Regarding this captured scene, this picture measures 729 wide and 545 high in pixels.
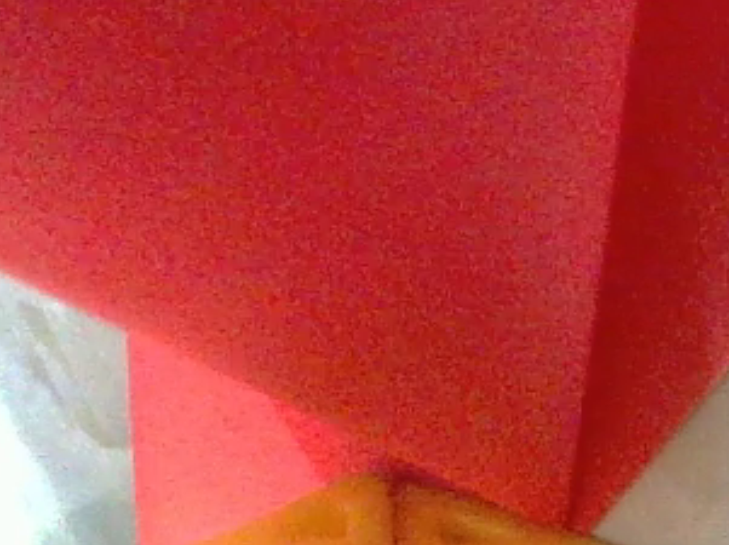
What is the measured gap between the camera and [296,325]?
9.0 centimetres

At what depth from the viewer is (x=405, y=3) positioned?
6.4 centimetres

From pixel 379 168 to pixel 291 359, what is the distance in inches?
1.07

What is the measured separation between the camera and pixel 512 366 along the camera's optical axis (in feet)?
0.240

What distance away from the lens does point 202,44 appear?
0.081 metres

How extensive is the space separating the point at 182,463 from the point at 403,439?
0.041 m

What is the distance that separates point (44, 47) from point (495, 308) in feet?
0.197

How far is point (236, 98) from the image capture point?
81 millimetres

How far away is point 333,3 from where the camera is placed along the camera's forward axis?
69mm

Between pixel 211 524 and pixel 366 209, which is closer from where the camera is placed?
pixel 366 209

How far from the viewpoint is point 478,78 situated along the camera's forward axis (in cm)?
6.3

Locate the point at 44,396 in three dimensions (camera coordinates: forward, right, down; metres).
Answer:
(0.154, -0.050, 0.019)

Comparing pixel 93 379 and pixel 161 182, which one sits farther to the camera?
pixel 93 379

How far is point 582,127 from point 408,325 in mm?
26

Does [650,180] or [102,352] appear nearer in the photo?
[650,180]

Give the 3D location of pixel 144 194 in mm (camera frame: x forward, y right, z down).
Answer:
(99, -23, -8)

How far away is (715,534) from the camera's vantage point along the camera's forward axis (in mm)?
68

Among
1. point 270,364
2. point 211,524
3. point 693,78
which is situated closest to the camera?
point 693,78

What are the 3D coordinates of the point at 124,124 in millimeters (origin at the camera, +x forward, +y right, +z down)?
(96, -24, -15)

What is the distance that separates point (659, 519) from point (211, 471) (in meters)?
0.058

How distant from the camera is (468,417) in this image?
79 mm

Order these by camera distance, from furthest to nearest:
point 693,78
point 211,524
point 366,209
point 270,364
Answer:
point 211,524, point 270,364, point 366,209, point 693,78

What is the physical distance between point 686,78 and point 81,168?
7.3 cm
